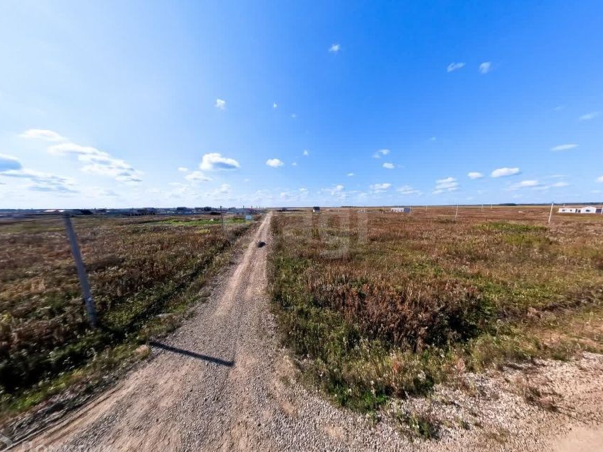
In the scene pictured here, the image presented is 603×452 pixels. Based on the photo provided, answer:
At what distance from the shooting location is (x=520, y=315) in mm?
7137

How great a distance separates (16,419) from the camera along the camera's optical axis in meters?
3.43

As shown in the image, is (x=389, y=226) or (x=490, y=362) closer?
(x=490, y=362)

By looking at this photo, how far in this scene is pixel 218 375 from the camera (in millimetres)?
4529

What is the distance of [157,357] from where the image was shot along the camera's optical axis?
499 cm

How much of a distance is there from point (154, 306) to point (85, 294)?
2.08 metres

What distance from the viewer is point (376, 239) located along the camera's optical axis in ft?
66.3

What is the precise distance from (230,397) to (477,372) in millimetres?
5509

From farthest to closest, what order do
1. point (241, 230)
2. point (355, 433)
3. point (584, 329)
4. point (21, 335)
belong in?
point (241, 230)
point (584, 329)
point (21, 335)
point (355, 433)

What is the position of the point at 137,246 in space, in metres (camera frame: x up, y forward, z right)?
(-1.88, 16.43, -13.99)

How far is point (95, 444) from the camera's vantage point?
3.17 m

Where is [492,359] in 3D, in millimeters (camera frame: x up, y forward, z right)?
(-3315, 5014, 4647)

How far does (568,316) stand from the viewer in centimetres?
698

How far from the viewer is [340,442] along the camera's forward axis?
3.24 m

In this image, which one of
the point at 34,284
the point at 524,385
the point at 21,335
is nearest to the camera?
the point at 524,385

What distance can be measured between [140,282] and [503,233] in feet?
108

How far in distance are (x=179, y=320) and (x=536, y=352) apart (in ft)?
33.4

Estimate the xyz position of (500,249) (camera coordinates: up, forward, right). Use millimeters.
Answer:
(-1895, 15567, 14997)

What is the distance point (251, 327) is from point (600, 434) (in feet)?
23.3

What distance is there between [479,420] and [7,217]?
38.2 ft

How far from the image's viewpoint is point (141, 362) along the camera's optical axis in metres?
4.83

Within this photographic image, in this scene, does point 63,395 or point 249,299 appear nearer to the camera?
point 63,395

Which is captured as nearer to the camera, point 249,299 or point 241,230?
point 249,299
